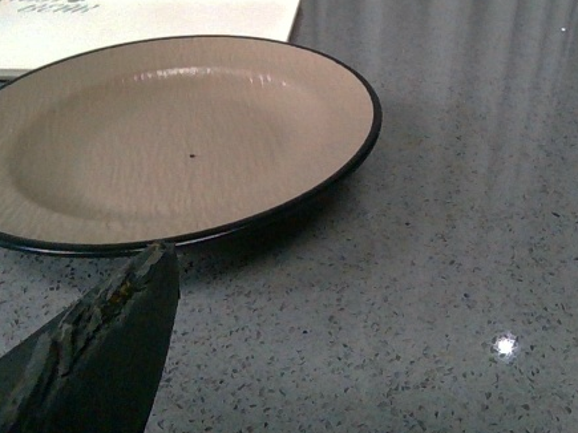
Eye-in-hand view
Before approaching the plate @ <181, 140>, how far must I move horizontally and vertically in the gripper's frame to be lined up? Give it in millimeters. 101 to the left / 85 down
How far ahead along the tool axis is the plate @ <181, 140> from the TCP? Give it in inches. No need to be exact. 8
